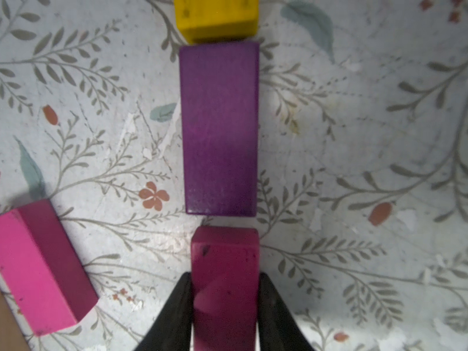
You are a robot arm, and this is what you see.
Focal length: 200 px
Input: Point the gripper at the yellow block at (x=217, y=18): going by the camera picture, up or down?
1. down
2. up
Output: 2.
Input: Which is nearer to the fingertips of the gripper, the dark magenta block at (x=225, y=258) or the purple block at (x=218, y=128)?
1. the purple block
2. the dark magenta block
Output: 2.
Input: find the forward offset of the yellow block at (x=217, y=18) from the fingertips along the approach axis
1. 1.8 centimetres
2. 8.7 centimetres
3. 4.0 centimetres
Output: 1.
